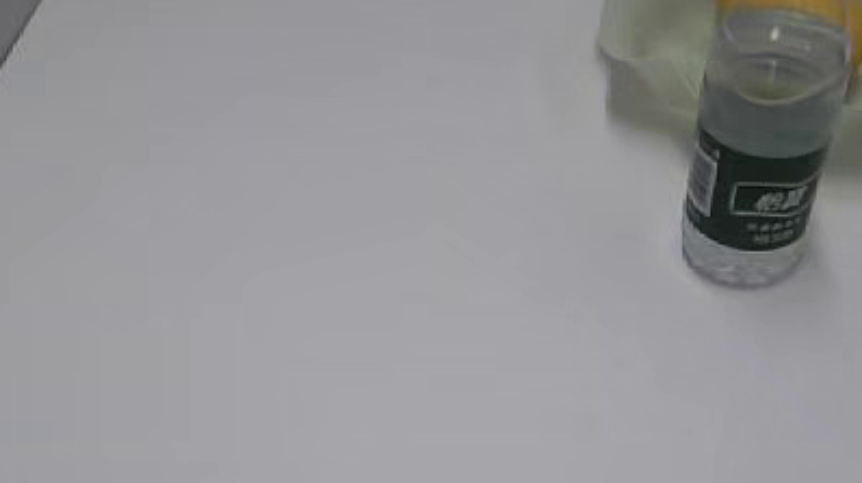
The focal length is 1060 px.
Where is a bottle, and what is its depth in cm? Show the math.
Location: (778, 66)
Edge pixels: (707, 66), (840, 102)
Size in pixels = sqrt((840 - 707)**2 + (102 - 66)**2) = 138 px
Physical size ~ 5.7 cm
Distance from the camera = focal length * physical size / size in pixels = 1060 * 5.7 / 138 = 43.8 cm
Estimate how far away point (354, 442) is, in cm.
43.8
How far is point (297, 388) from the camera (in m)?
0.46
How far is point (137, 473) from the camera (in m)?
0.43
